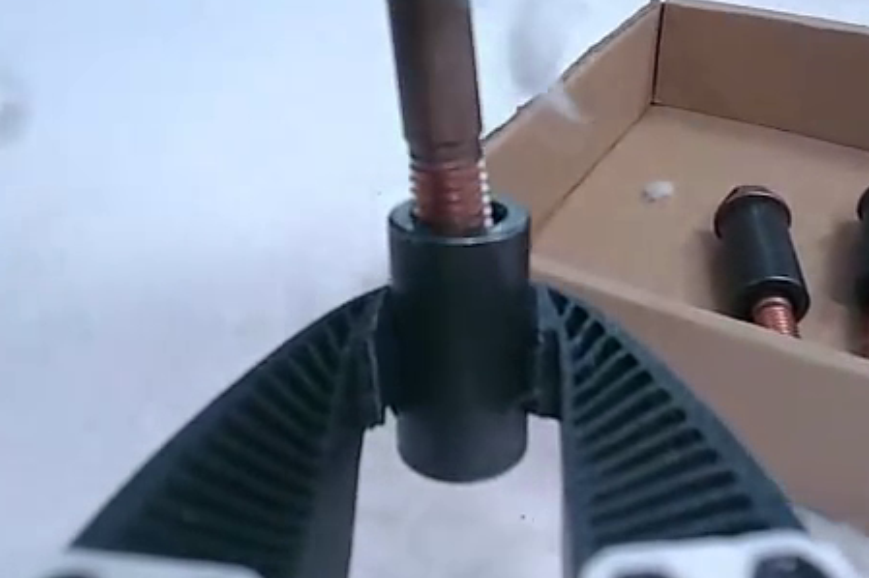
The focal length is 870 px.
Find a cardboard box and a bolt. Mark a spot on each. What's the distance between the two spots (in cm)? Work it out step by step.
Cardboard box: pixel (705, 97), depth ~ 30.6 cm
Bolt: pixel (769, 292), depth ~ 21.2 cm
Difference in the image plane ~ 5.7 cm
Depth difference = 30.6 - 21.2 = 9.4 cm
Total distance = sqrt(difference in the image plane**2 + depth difference**2) = sqrt(5.7**2 + 9.4**2) = 11.0 cm
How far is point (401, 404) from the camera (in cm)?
12.2
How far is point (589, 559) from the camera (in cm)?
8.0
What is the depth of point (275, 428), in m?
0.098
